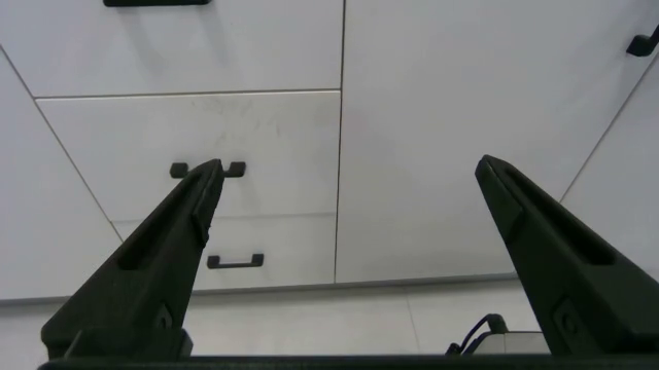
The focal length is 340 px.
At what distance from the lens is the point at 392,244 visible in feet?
2.04

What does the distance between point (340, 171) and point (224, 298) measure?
18.37 inches

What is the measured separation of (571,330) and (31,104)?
1.822 ft

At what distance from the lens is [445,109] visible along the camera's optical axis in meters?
0.44

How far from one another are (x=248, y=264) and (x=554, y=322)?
1.826ft

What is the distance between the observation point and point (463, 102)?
0.44 metres

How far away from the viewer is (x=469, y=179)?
1.736 feet

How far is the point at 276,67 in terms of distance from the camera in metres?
0.39

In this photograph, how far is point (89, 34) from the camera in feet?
1.19

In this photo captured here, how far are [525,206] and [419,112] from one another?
36.5 centimetres

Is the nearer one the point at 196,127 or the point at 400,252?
the point at 196,127

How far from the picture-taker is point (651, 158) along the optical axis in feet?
1.76

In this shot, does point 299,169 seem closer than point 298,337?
Yes

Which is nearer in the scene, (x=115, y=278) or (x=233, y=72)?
(x=115, y=278)

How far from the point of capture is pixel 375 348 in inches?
27.60

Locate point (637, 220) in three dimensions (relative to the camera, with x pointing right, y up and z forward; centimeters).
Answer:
(60.0, -6.0, 63.8)

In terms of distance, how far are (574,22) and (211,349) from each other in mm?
812

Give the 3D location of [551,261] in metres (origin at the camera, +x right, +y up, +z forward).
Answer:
(0.060, -0.019, 0.088)

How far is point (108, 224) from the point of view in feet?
1.79

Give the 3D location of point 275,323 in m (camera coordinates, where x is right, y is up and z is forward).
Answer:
(-0.114, -0.295, 0.736)

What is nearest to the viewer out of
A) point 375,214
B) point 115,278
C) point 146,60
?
point 115,278

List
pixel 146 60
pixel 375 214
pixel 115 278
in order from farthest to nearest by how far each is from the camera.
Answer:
pixel 375 214 > pixel 146 60 > pixel 115 278

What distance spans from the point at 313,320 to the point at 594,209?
595 mm
